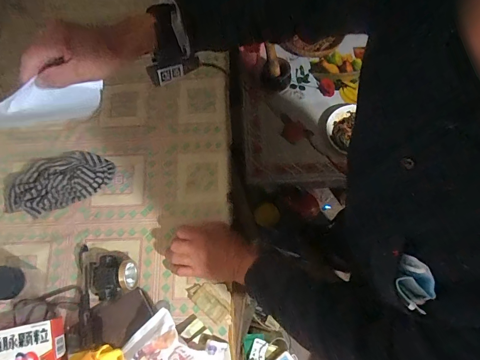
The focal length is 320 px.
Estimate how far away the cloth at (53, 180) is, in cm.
59.0
